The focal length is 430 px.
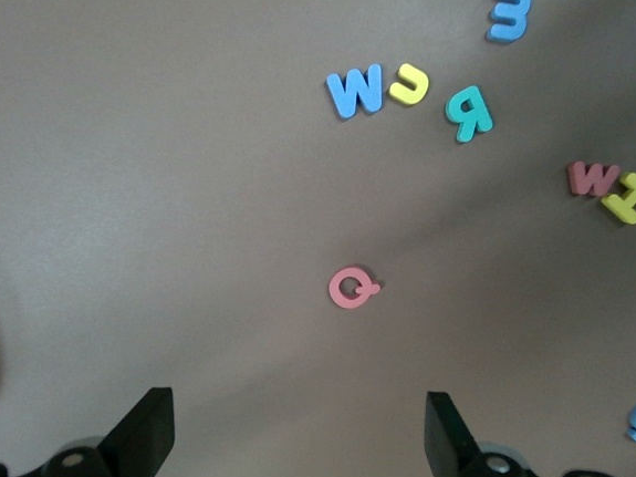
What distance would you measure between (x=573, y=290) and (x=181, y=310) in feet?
1.036

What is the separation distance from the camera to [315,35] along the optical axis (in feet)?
1.002

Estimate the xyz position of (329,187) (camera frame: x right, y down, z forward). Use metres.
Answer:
(0.008, -0.038, 0.324)

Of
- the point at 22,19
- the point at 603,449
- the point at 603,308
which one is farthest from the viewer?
the point at 603,449

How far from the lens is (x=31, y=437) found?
35.6cm

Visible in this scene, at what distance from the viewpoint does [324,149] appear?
1.047 ft

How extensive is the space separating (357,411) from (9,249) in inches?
11.92

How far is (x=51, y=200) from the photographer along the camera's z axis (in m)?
0.322

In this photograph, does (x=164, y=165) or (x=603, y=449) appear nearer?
(x=164, y=165)

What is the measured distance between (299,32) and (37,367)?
0.331m

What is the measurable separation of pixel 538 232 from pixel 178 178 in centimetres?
28.0

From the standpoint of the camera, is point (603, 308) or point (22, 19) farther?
point (603, 308)

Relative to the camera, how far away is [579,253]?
0.336 metres

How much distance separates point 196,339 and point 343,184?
0.169 meters

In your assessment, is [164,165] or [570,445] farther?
[570,445]

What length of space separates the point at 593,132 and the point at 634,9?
3.42 inches

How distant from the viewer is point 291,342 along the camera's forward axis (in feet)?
1.132

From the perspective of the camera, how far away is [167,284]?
0.335 meters

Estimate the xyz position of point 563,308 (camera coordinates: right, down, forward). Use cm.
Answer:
(20.2, 5.7, 34.4)

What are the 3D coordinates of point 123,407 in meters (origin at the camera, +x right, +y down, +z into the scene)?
(-0.161, 0.140, 0.353)

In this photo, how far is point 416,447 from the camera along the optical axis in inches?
14.33

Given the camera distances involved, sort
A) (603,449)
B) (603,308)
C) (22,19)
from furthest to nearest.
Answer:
1. (603,449)
2. (603,308)
3. (22,19)

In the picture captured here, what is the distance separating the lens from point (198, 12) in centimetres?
30.1
